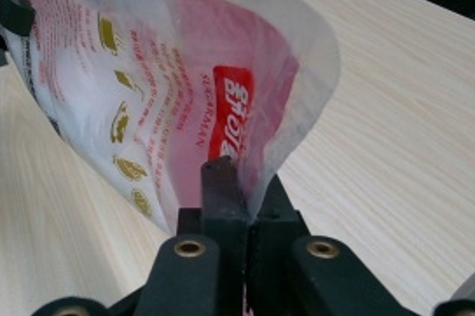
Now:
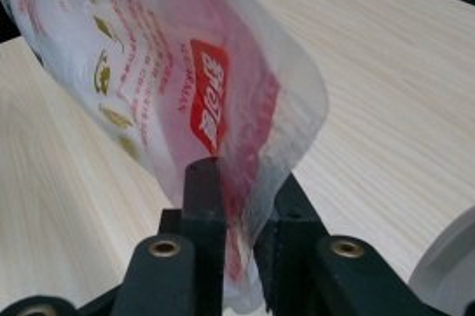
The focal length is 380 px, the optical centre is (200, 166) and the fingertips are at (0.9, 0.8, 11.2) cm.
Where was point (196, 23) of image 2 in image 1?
[220, 50]
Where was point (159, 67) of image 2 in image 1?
[179, 105]
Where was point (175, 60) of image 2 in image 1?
[196, 94]
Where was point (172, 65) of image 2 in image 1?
[192, 101]
